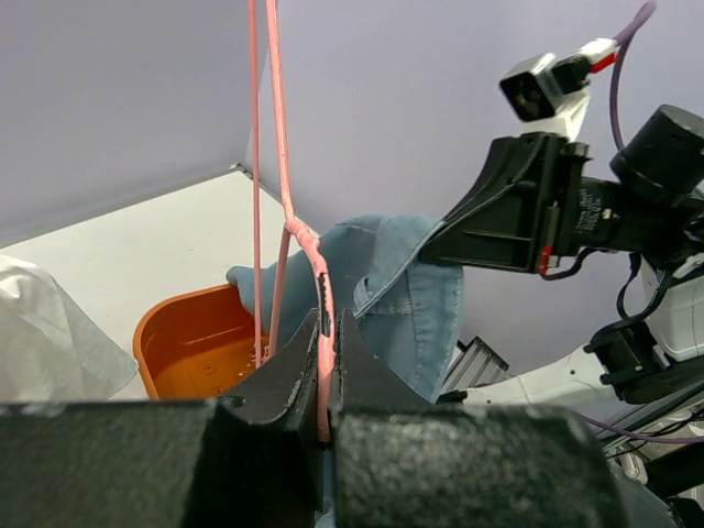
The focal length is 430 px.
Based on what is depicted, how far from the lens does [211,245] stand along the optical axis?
903 mm

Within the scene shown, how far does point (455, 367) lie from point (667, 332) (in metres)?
0.476

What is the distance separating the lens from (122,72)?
740 mm

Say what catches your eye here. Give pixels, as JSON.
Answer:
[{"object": "pink hanger", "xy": [312, 255]}]

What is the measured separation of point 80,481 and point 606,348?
0.629m

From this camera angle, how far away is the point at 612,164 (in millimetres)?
335

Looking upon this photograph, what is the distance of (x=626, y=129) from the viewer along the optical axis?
2.087 ft

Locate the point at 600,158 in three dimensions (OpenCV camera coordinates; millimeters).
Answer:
(394, -173, 674)

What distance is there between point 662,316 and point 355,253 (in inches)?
13.78

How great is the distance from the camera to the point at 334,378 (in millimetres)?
89

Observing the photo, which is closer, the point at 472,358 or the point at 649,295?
the point at 649,295

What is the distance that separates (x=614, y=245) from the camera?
0.348 meters

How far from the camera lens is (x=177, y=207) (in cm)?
94.6

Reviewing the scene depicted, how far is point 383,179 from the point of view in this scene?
93.4cm

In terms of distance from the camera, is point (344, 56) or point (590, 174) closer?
point (590, 174)

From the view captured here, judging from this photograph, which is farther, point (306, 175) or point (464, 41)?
point (306, 175)

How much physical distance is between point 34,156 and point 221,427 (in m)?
0.876

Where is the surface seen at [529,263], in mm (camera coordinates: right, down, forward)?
(131, -4, 314)
